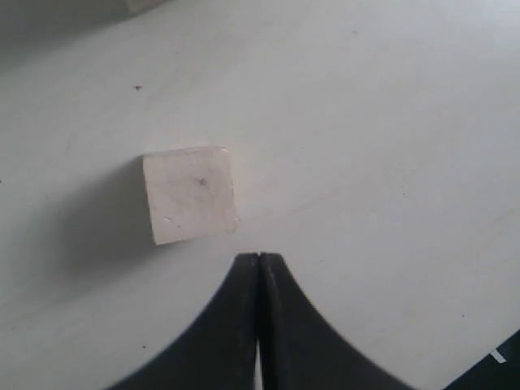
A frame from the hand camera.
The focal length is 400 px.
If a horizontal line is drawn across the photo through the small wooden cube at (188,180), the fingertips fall below it.
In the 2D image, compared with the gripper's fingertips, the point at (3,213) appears higher.
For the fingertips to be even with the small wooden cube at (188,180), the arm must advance 2.7 in.
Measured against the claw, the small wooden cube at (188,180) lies left.
